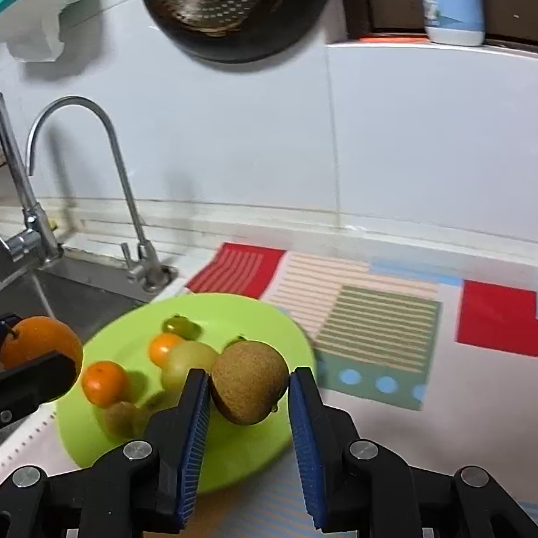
the round brown rough-skinned fruit span across (inches) = 1.1
the plate depth (inches) = 9.2
the round brown rough-skinned fruit vs the striped patchwork mat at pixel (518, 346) farther = striped patchwork mat
